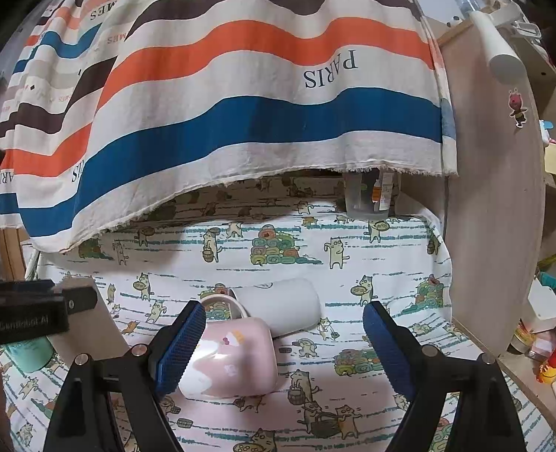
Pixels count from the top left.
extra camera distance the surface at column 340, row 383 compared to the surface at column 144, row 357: 13.9cm
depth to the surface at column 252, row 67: 25.4cm
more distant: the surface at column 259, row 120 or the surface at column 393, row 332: the surface at column 259, row 120
